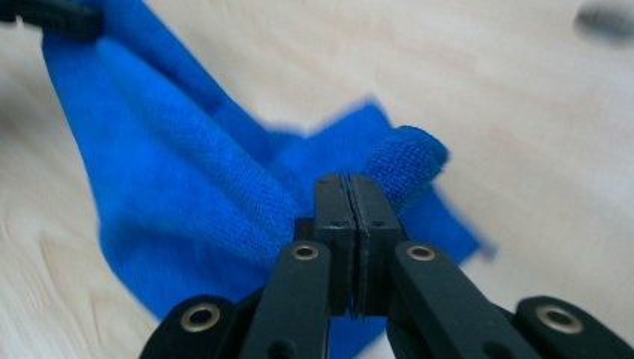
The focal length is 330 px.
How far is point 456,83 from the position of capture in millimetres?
235

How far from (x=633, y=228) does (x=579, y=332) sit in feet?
0.572

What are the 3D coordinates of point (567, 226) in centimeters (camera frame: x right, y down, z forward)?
(13.6, 2.6, 17.5)

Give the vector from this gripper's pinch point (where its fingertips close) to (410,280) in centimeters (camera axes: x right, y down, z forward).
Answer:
(0.9, 1.3, -5.1)

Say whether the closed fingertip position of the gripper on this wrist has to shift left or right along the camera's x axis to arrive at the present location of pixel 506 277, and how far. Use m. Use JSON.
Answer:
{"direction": "right", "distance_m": 0.087}

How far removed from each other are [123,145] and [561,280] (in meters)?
0.240

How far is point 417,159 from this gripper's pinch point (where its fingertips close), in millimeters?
32

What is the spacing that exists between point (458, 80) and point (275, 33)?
156 mm

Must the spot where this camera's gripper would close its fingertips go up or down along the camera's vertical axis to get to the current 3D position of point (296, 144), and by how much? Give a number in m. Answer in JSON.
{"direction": "up", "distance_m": 0.029}

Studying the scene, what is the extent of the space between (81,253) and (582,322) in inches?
8.90

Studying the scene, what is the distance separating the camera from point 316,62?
0.258 meters

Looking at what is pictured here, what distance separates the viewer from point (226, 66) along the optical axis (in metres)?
0.264

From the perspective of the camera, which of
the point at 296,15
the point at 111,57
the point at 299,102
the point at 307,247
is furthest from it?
the point at 296,15

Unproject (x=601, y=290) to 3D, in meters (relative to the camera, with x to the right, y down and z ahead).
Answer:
(0.139, 0.054, 0.157)

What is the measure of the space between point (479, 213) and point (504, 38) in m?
0.162

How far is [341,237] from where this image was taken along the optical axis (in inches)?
3.09

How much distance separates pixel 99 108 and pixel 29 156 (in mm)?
88

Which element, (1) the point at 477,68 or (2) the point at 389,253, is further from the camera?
(1) the point at 477,68

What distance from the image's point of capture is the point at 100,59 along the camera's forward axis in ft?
0.660

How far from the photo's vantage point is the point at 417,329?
62 mm

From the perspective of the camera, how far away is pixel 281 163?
206mm

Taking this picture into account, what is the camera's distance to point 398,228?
0.253 ft

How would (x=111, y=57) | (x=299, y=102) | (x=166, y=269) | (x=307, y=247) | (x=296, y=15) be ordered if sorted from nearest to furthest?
(x=307, y=247) < (x=166, y=269) < (x=111, y=57) < (x=299, y=102) < (x=296, y=15)

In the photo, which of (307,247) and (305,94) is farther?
(305,94)

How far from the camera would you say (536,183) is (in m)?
0.189

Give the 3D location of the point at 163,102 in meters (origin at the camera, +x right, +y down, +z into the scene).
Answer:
(-0.081, -0.041, 0.173)

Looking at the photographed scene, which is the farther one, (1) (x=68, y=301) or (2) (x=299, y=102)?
(2) (x=299, y=102)
